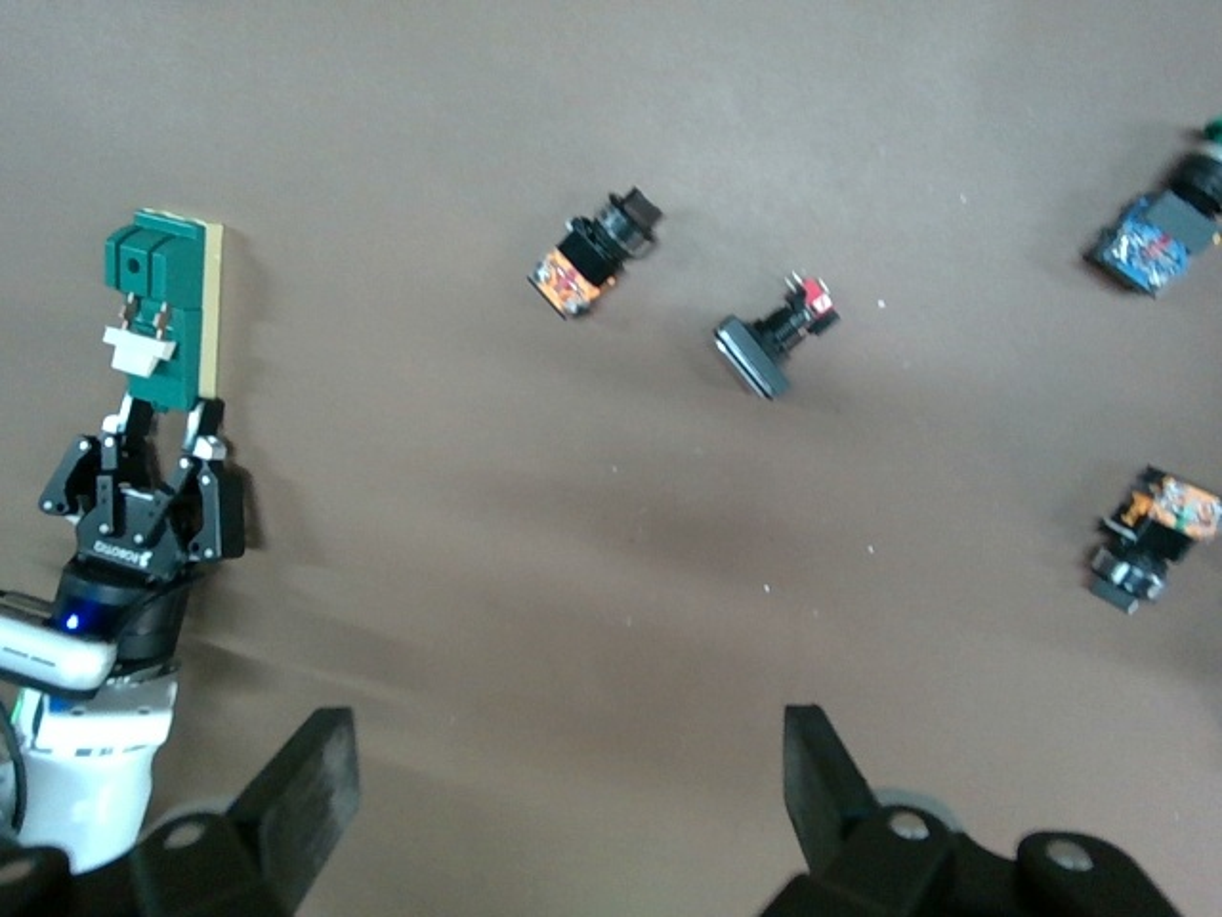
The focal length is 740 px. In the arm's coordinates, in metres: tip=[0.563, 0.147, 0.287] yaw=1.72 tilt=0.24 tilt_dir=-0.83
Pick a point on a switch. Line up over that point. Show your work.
Switch: at (165, 287)
Spot straight below the gripper: (691, 439)
Offset right in the image ≈ -0.311 m
Offset up in the image ≈ 0.093 m
Image right, in the arm's axes = (cos(yaw), sin(yaw)) = (cos(1.72), sin(1.72)) = (-0.149, 0.989)
Image up, in the arm's axes = (-sin(yaw), cos(yaw)) = (-0.989, -0.149)
Move = offset right × image right + offset up × image up = -0.311 × (-0.149, 0.989) + 0.093 × (-0.989, -0.149) = (-0.046, -0.321) m
Goal = tip + move = (0.563, 0.147) + (-0.046, -0.321) = (0.517, -0.174) m
Distance to move = √((-0.046)² + (-0.321)²) = 0.324 m
Lined up already (within 0.02 m)? 0.324 ≥ 0.02, so no
